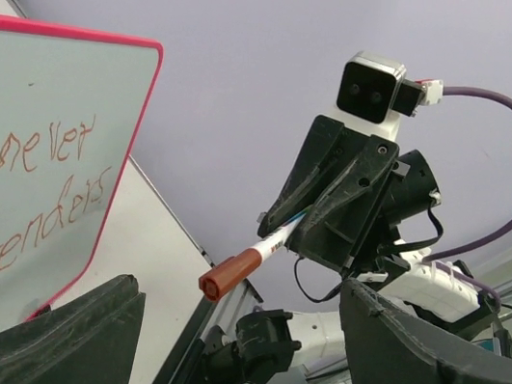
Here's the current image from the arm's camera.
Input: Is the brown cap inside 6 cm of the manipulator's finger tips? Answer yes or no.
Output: Yes
